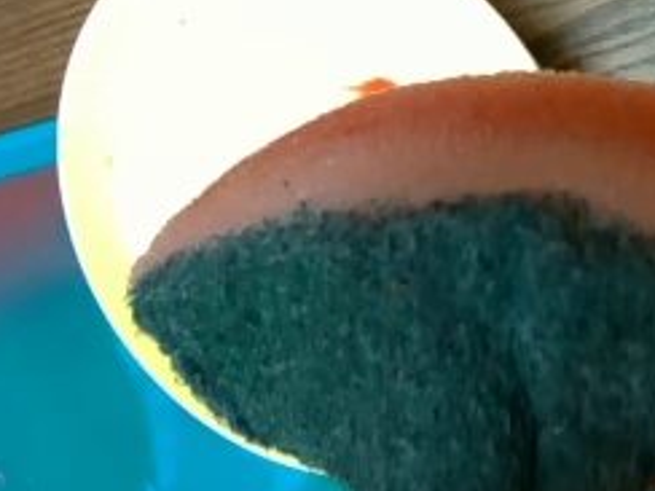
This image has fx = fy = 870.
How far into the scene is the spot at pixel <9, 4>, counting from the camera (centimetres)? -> About 36.7 cm from the camera.
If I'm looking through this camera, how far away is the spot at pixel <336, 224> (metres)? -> Maybe 0.072 m.
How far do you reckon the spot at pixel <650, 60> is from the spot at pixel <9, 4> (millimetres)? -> 254 mm or so.
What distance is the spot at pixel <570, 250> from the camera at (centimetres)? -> Depth: 6.6 cm.
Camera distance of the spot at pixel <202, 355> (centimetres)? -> I'd estimate 7.9 cm.
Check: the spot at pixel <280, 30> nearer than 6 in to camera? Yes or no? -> No
